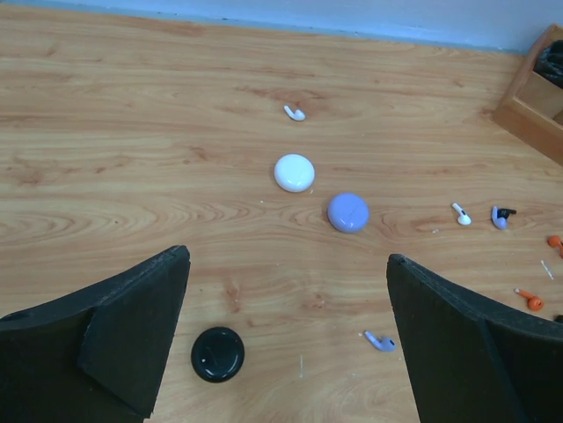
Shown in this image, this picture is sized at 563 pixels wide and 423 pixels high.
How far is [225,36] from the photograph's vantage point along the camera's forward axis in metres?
0.52

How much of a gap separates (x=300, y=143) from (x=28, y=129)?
1.072 feet

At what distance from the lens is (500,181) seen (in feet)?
1.62

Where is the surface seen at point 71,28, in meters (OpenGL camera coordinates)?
(-0.303, 0.261, -0.477)

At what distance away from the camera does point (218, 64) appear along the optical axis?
1.621 ft

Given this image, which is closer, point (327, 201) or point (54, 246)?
point (54, 246)

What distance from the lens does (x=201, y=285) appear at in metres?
0.36

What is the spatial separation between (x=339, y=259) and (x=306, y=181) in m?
0.10

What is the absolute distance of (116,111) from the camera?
0.43m

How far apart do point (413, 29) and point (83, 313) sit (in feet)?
2.27

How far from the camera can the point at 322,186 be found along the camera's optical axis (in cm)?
43.6

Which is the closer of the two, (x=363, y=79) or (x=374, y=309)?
(x=374, y=309)

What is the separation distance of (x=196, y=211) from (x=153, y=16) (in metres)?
0.35

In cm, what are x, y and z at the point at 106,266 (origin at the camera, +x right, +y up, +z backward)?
(-18.4, -5.3, -34.8)

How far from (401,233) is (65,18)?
1.807 feet

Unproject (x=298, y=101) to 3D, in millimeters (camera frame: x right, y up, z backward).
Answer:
(17, 161, -490)

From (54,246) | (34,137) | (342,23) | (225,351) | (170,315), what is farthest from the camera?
(342,23)

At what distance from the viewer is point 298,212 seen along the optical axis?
1.355 feet

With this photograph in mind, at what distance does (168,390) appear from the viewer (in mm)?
311

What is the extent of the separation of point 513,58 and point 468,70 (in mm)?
122

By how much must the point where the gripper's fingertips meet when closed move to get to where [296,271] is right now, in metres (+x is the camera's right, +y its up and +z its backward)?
(0.012, -0.045, -0.232)

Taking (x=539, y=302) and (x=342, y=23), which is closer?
(x=539, y=302)

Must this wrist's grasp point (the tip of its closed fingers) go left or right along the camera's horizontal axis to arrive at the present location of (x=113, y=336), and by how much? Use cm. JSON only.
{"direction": "left", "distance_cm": 4.5}

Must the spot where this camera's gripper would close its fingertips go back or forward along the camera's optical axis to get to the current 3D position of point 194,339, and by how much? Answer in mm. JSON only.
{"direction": "forward", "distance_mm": 184}

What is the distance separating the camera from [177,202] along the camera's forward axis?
392 millimetres

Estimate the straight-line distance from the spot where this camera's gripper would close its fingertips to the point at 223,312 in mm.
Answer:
224

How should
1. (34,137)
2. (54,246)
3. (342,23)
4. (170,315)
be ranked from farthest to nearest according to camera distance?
(342,23) → (34,137) → (54,246) → (170,315)
